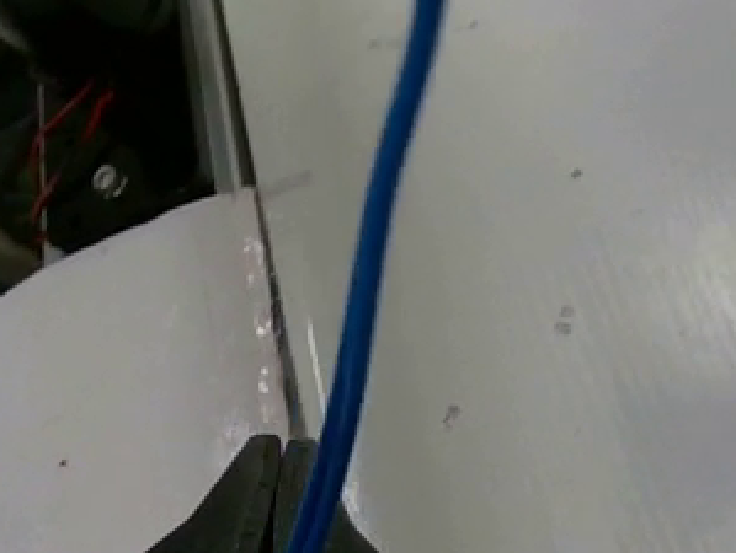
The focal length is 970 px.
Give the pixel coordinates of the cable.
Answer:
(363, 286)

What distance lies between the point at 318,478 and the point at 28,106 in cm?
34.2

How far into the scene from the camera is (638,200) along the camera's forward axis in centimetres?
28.0

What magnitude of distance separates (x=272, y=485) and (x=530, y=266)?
7.06 inches

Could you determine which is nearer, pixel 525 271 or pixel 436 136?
pixel 525 271

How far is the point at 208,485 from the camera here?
0.291 metres

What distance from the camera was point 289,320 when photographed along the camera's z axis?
12.29 inches

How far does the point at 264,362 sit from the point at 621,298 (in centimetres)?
11.0

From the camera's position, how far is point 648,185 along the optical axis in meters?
0.282

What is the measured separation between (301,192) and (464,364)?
9.3 centimetres

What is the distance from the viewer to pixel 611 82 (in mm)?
302

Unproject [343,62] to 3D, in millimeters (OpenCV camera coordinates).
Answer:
(-9, -77, 354)

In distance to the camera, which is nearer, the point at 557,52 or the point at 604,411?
the point at 604,411

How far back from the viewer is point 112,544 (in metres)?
0.295

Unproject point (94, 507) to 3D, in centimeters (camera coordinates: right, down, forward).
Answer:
(-8.8, 7.5, 30.4)

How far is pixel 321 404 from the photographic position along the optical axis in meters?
0.293

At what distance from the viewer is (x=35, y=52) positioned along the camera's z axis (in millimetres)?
376
